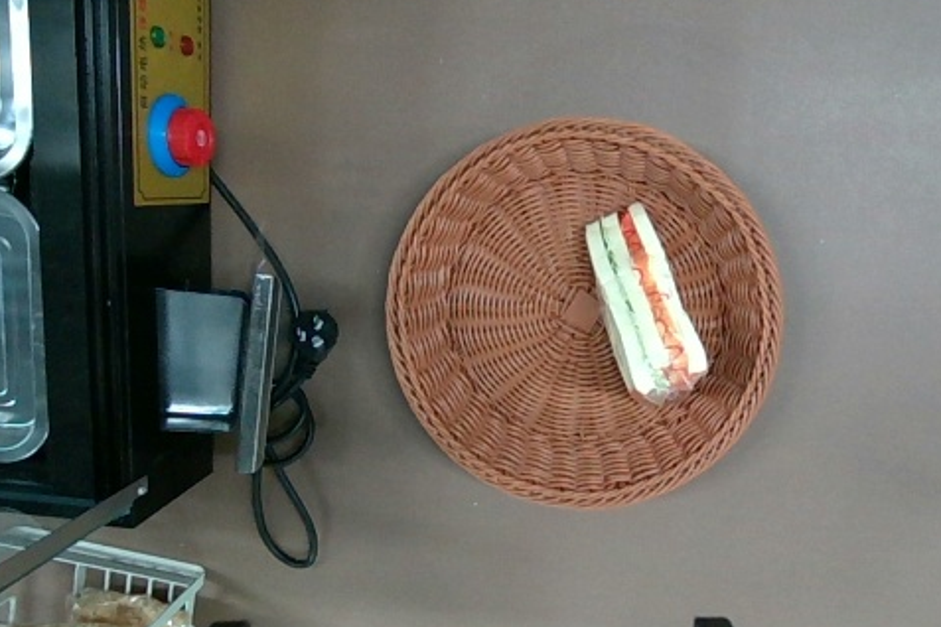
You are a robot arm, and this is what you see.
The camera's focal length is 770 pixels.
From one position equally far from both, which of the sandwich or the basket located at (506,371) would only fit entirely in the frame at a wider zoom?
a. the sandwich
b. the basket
b
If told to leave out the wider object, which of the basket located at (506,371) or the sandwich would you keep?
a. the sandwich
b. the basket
a
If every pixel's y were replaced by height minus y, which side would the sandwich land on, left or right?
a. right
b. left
a
